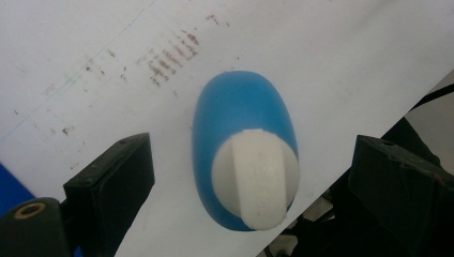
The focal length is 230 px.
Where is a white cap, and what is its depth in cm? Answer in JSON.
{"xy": [257, 177], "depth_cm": 7.6}
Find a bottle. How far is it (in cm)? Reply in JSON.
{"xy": [243, 122], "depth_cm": 9.5}
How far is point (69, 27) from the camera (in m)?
0.263
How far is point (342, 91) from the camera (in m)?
0.279
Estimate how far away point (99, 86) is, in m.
0.265
